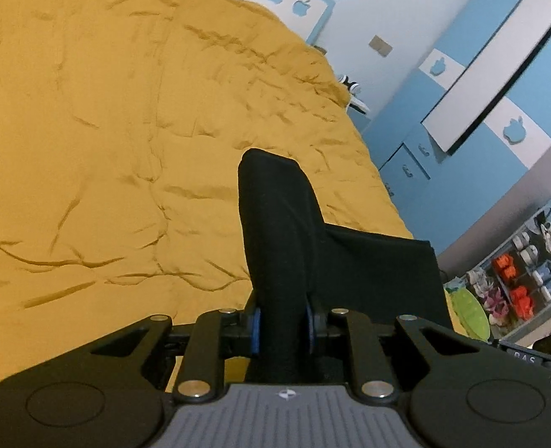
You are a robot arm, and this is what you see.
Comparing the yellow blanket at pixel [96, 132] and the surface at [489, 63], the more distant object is the surface at [489, 63].
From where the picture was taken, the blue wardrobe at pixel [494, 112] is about 130 cm away.
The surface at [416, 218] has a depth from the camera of 172 cm.
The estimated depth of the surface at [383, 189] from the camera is 92 cm.
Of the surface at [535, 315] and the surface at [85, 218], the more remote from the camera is the surface at [535, 315].
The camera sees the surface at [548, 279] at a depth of 110 cm.
